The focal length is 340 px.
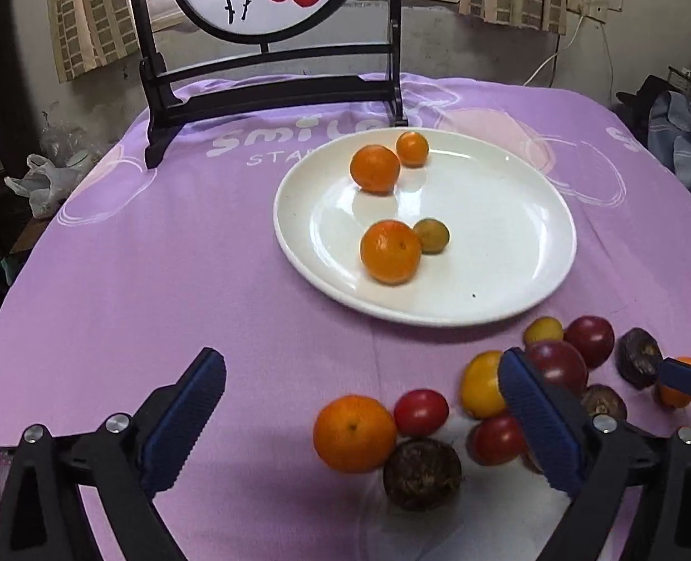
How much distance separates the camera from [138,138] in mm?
440

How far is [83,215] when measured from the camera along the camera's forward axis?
1.059 ft

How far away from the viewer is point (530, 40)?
78.7cm

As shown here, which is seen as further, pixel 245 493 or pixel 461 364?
pixel 461 364

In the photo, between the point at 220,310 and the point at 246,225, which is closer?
the point at 220,310

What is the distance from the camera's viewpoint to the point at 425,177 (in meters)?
0.332

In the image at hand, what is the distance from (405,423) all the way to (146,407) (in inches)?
5.34

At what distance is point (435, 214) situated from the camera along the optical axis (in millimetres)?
295

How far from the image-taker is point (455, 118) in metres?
0.409

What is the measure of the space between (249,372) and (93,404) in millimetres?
132

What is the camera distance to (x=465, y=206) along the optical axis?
11.81 inches

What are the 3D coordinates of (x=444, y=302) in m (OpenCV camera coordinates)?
(0.069, 0.016, 0.232)

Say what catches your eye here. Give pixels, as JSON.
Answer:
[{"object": "plate", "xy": [533, 281]}]

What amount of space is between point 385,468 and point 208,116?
48.3 centimetres

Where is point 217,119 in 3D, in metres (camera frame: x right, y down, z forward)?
(-0.200, -0.244, 0.459)

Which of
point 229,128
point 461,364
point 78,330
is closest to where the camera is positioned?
point 461,364

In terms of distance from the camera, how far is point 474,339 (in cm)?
22.1

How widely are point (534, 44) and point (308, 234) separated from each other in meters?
1.102
